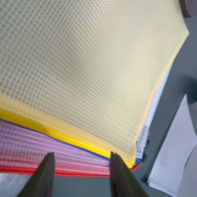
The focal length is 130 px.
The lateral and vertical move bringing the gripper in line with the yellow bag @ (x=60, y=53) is 19 millimeters left and 63 millimeters up.
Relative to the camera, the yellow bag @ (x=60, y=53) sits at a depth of 105 millimeters.
